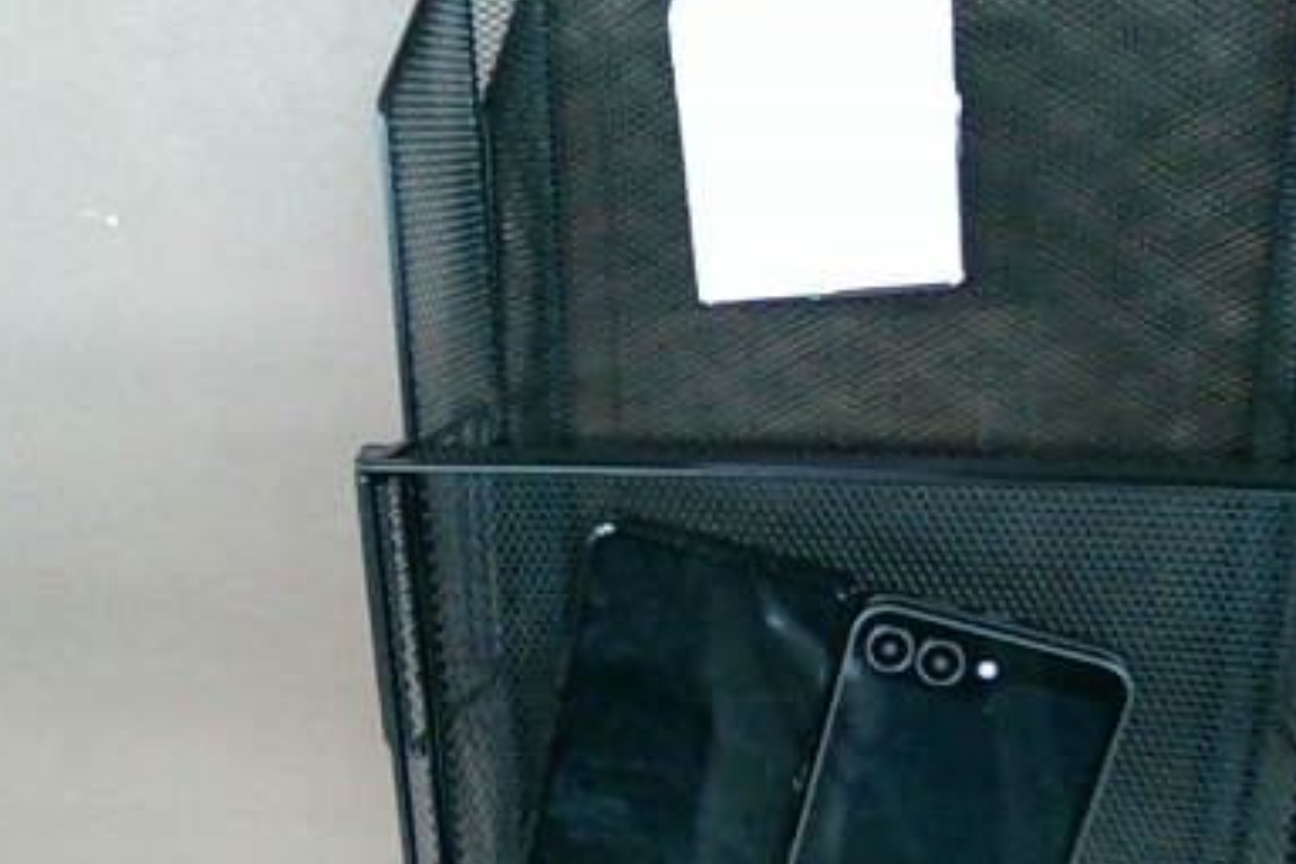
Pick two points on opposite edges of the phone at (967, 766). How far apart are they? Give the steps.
Physical size ≈ 7.2 cm
Edges: (823, 727), (1094, 800)
Apparent size = √((1094 - 823)² + (800 - 727)²) = 281 px
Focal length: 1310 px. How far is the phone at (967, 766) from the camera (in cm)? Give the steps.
Depth = focal length · physical size / apparent size = 1310 · 7.2 / 281 = 33.6 cm
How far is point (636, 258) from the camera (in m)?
0.451
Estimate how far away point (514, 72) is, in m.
0.407
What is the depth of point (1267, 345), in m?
0.424
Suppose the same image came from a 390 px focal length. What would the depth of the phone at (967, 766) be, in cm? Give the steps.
Depth = focal length · physical size / apparent size = 390 · 7.2 / 281 = 10.0 cm
